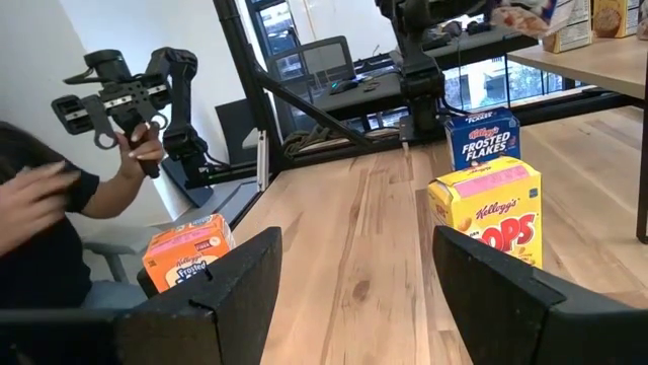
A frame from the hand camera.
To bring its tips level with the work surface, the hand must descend 18.8 centimeters.
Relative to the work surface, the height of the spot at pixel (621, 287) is 0.0 centimeters.
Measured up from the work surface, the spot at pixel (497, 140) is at 9.8 centimeters.
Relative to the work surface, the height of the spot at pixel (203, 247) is 11.3 centimeters.
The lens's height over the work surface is 25.0 centimeters.
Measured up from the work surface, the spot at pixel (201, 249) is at 11.1 centimeters.
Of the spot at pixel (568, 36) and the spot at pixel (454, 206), the spot at pixel (568, 36) is higher.
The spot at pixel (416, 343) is 0.0 centimeters above the work surface.
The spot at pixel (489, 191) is 12.3 centimeters above the work surface.
